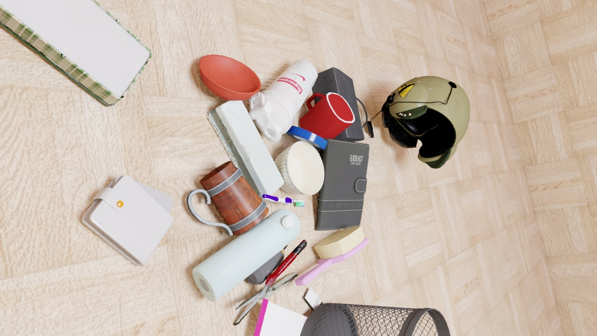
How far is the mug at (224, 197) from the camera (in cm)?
75.2
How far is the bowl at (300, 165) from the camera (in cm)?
91.0
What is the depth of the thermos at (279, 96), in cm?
91.6
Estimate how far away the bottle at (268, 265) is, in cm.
81.0
